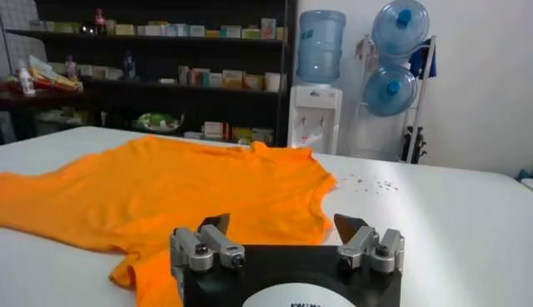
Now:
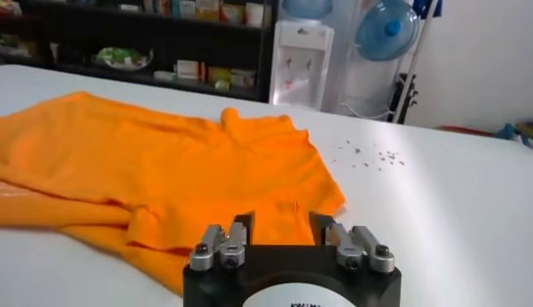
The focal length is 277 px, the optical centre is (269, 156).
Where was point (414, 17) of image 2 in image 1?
[412, 78]
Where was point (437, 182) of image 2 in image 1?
[425, 201]
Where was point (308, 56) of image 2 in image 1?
[320, 114]
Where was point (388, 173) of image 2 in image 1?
[384, 197]
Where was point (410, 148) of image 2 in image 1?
[404, 179]
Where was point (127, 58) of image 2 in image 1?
[162, 122]
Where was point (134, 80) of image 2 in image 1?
hidden
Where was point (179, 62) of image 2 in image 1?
[206, 123]
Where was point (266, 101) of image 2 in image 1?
hidden
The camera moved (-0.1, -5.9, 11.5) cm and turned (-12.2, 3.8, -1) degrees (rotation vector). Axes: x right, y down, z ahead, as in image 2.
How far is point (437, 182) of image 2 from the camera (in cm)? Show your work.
Match in image 1: (425, 201)
Lens distortion: small
With the camera's turn undone = (425, 201) rotated by (12.2, -3.8, 1) degrees = (400, 144)
Parallax in y = 144 - 182 = -38 px
Pixels from centre = 144 - 156 = -12 px
Depth = (focal length * move down - pixels from centre * move ahead) / parallax = (277 * (-5.9) - (-12) * 11.5) / (-38) = (-1634.3 - (-138)) / (-38) = -1496.3 / (-38) = 39.4 cm
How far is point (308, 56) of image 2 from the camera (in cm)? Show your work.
Match in image 1: (320, 114)
Lens distortion: small
With the camera's turn undone = (320, 114) rotated by (12.2, -3.8, 1) degrees = (305, 52)
Parallax in y = 52 - 56 = -4 px, too small to triangulate
Depth ~ 140.6 cm
